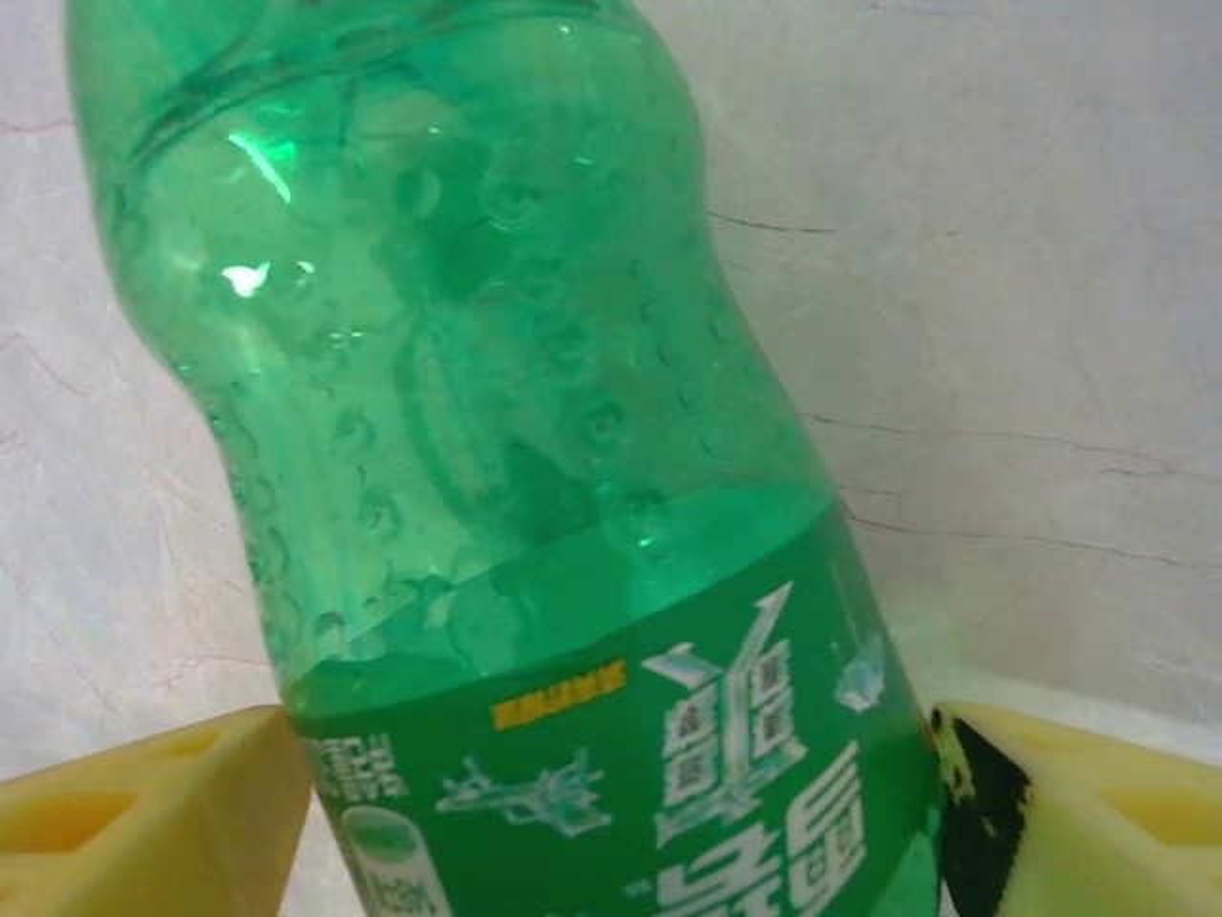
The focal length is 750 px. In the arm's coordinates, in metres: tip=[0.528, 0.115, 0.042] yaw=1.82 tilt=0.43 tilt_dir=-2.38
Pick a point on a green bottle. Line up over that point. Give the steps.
Green bottle: at (592, 677)
Spot straight below the gripper: (614, 744)
Gap right in the picture ≈ 0.005 m (measured in the arm's xy plane; from this camera angle, the point appears left of the landing spot)
Gap up in the picture ≈ 0.019 m
Picture right, in the arm's axes = (cos(yaw), sin(yaw)) = (cos(1.82), sin(1.82)) = (-0.247, 0.969)
Picture up, in the arm's axes = (-sin(yaw), cos(yaw)) = (-0.969, -0.247)
Move = gap right · picture right + gap up · picture up = 0.005 · (-0.247, 0.969) + 0.019 · (-0.969, -0.247) = (-0.020, 0.000) m
Goal = tip + move = (0.528, 0.115) + (-0.020, 0.000) = (0.508, 0.115) m
Length of the move = √((-0.020)² + 0.000²) = 0.02000 m
Lined up before moving (within 0.02 m)? 0.02000 ≥ 0.02, so no
